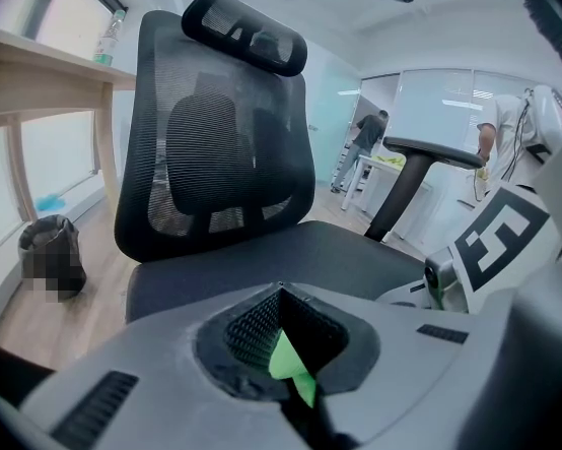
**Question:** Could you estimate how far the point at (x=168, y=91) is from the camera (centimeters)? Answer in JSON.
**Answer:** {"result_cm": 17}

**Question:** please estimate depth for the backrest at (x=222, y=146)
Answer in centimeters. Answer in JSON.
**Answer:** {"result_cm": 26}

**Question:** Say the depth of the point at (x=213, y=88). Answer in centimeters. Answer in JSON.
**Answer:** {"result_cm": 23}

